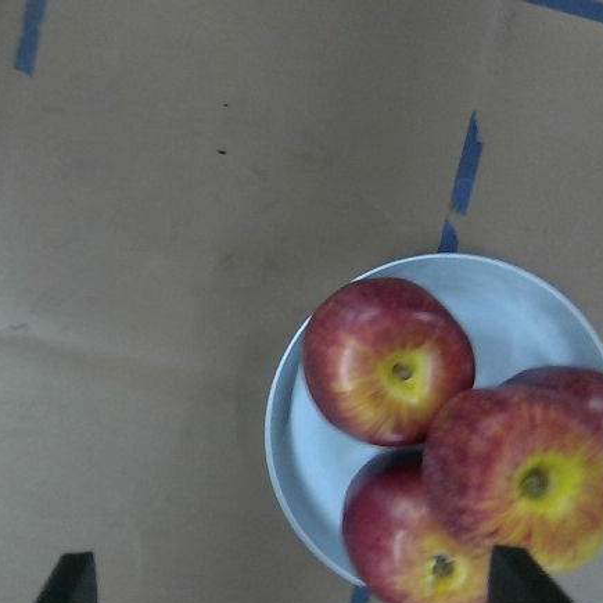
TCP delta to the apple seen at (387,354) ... right: 0.05 m / up: 0.04 m / forward: 0.12 m
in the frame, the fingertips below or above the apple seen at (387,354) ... below
